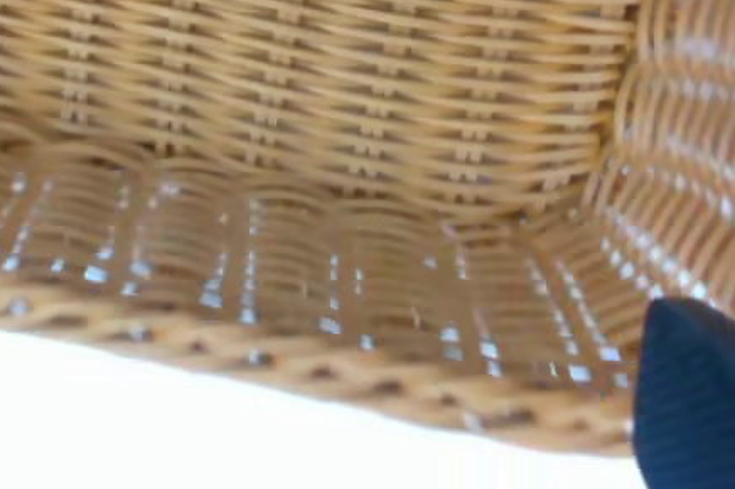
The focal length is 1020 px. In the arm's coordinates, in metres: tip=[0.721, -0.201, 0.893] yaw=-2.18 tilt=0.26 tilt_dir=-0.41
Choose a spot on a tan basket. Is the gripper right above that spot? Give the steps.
Tan basket: pixel (240, 112)
Going straight down, the gripper lands at: (245, 130)
Error right in the image ≈ -0.002 m
Error up in the image ≈ 0.005 m
Image right, in the arm's axes = (cos(yaw), sin(yaw)) = (cos(-2.18), sin(-2.18)) = (-0.572, -0.820)
Image up, in the arm's axes = (-sin(yaw), cos(yaw)) = (0.820, -0.572)
Move = error right * image right + error up * image up = -0.002 * (-0.572, -0.820) + 0.005 * (0.820, -0.572) = (0.005, -0.001) m
Goal = tip + move = (0.721, -0.201) + (0.005, -0.001) = (0.726, -0.202) m
Distance to move = sqrt(0.005^2 + (-0.001)^2) = 0.005 m
Lined up (within 0.02 m)? 0.005 < 0.02, so yes
